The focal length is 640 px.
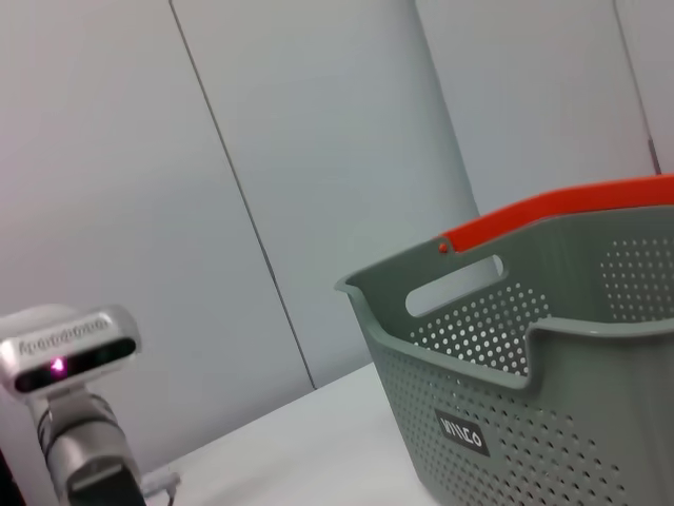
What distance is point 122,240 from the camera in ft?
2.769

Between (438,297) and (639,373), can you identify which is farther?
(438,297)

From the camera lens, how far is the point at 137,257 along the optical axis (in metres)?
0.851

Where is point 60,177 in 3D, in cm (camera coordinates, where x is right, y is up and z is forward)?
(-35.8, 9.9, 81.5)

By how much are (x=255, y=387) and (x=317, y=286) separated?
6.70 inches

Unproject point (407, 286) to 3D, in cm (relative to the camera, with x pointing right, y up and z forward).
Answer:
(6.0, -2.9, 59.7)

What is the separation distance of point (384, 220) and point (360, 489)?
1.497ft

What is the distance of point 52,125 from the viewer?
2.651ft

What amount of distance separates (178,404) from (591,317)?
552mm

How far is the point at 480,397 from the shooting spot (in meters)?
0.371

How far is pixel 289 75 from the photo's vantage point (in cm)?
90.0

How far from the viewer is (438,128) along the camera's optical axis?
0.977m

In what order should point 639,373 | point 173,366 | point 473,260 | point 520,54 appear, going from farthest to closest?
point 173,366
point 520,54
point 473,260
point 639,373

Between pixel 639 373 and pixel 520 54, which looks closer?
pixel 639 373

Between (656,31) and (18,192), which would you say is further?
(18,192)

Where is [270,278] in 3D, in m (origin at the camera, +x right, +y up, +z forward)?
(-0.105, -0.034, 0.913)

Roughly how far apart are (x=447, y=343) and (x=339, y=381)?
32.4 centimetres

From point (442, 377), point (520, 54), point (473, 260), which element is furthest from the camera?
point (520, 54)

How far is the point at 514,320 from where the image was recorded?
2.084ft

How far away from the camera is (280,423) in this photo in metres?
0.833

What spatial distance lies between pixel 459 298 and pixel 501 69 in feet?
1.025

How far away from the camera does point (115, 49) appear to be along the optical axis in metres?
0.826

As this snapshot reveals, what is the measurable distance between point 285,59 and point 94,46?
0.249m
